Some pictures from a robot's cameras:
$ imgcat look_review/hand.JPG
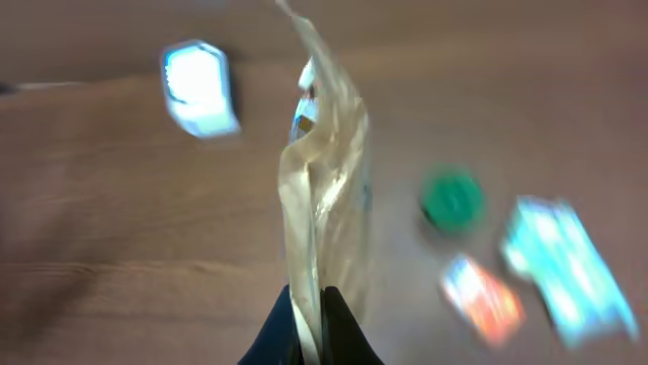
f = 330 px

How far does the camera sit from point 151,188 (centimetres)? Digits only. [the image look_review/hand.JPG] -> 55.4
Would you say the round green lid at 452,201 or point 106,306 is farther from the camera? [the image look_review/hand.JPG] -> point 106,306
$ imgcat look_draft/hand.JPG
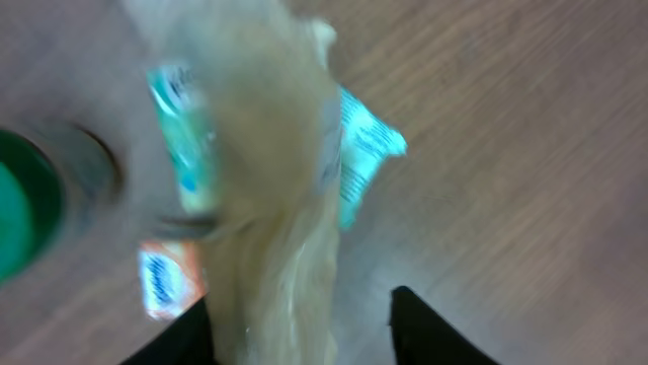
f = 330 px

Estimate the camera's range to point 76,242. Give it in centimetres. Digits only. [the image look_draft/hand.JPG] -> 20.0
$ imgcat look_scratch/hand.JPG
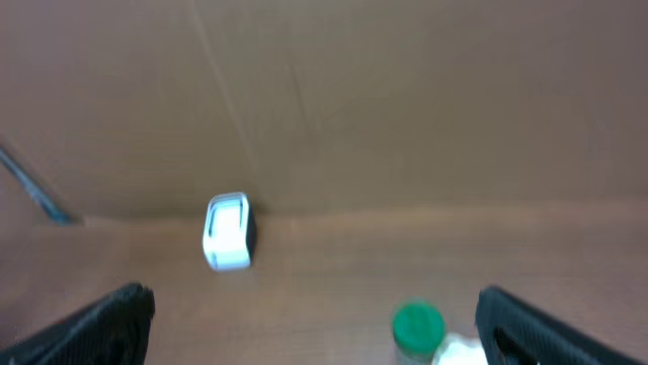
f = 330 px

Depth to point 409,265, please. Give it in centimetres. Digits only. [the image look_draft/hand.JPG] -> 24.9
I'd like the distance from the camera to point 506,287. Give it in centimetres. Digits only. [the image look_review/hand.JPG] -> 38.4
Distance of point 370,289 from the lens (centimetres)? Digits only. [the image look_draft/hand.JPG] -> 24.5
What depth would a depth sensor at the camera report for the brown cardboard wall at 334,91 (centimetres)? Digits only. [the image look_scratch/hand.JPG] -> 58.1
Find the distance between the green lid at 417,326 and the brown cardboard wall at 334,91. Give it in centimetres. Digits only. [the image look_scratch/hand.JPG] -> 39.3
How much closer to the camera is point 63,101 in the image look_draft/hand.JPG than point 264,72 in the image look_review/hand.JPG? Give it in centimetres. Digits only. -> 40.2
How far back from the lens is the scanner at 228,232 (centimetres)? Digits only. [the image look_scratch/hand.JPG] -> 65.9
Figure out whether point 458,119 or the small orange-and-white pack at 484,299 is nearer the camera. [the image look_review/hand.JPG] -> small orange-and-white pack at 484,299
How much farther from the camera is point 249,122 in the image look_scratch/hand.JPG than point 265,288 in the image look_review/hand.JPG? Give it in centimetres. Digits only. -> 20.1
